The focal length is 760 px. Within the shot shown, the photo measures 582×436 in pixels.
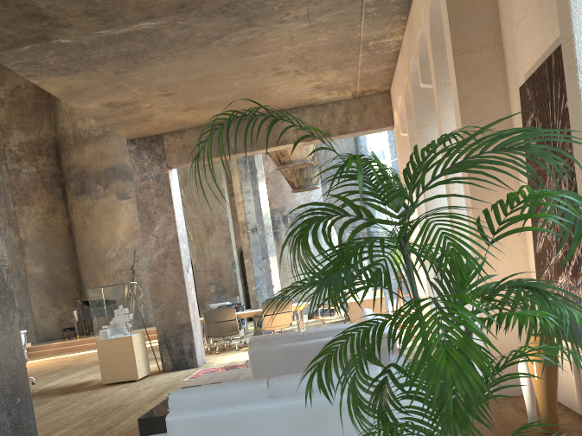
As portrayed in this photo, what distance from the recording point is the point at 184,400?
3761 millimetres

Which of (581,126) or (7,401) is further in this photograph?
(7,401)

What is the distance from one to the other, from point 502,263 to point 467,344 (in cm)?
417

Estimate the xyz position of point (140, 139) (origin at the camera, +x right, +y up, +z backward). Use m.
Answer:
(-2.46, 1.26, -12.62)

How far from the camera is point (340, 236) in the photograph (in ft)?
9.04

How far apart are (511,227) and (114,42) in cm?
439

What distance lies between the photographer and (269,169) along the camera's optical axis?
26037mm

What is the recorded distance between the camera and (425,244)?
246cm

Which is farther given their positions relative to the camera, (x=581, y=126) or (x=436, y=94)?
(x=436, y=94)

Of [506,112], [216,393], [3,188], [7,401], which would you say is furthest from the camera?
[3,188]

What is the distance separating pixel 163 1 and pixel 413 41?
383 cm

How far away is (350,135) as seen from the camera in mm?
12511

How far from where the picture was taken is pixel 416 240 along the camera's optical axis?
2477mm

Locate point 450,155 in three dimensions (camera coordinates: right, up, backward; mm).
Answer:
(528, 200, -2647)

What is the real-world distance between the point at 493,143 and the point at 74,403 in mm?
8401

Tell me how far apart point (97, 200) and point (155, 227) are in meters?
14.7

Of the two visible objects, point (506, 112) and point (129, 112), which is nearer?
point (506, 112)

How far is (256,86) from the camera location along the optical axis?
1069 cm

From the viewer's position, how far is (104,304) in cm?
3881

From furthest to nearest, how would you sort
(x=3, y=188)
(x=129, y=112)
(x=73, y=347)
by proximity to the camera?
(x=3, y=188), (x=73, y=347), (x=129, y=112)

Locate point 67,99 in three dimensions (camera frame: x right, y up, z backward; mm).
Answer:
(-2820, 1471, -9761)

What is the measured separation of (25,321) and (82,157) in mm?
6042

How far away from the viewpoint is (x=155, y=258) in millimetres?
12473
